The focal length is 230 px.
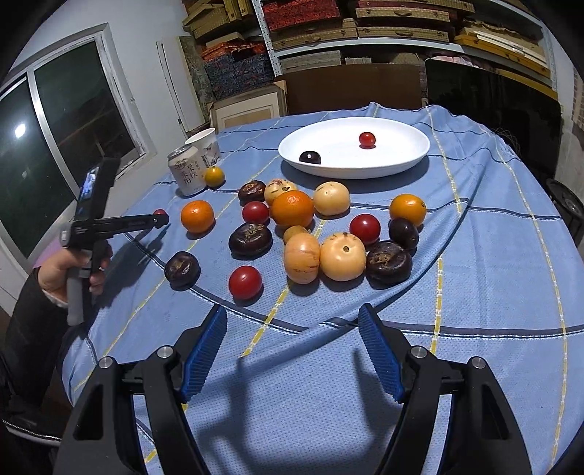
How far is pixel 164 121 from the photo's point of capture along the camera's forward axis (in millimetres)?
1176

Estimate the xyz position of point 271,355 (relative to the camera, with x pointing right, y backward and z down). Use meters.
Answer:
(-0.015, -0.144, 0.074)

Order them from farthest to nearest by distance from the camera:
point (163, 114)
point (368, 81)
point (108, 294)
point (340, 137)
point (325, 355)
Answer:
1. point (163, 114)
2. point (368, 81)
3. point (340, 137)
4. point (108, 294)
5. point (325, 355)

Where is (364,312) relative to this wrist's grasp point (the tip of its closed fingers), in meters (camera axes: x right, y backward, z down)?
(0.035, 0.022, -0.004)

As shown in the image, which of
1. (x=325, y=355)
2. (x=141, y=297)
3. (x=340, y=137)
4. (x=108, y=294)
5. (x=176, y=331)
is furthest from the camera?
(x=340, y=137)

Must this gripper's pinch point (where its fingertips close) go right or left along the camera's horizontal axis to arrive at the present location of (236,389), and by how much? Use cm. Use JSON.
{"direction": "left", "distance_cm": 4.4}

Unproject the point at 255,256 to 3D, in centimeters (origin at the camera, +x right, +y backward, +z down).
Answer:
(-4.0, -23.9, 0.8)

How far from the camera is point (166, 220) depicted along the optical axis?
0.320 meters

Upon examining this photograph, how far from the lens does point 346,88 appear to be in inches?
41.39

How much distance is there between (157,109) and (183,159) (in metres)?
1.302

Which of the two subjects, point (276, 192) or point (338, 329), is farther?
point (276, 192)

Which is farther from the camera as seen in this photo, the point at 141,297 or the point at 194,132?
the point at 194,132

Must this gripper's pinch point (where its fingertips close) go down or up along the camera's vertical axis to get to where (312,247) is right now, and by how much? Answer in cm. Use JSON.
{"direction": "up", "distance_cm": 3.8}

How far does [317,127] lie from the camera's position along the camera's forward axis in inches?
16.42

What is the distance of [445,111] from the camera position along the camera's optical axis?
1.439 feet

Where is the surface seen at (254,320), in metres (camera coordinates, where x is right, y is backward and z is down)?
(-0.033, -0.184, 0.061)

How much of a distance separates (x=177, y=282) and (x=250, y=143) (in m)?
0.428

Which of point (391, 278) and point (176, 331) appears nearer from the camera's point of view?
point (391, 278)

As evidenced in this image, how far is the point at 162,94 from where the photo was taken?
3.512 feet

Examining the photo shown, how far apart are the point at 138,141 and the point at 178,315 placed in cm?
150.9

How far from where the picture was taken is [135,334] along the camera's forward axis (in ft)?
0.637

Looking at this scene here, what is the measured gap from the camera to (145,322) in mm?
204

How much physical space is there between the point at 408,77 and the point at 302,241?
4.338ft

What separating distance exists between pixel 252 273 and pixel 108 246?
21.8 centimetres

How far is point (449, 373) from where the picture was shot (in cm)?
6.1

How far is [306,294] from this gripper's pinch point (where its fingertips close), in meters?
0.064

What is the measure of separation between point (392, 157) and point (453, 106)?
1039mm
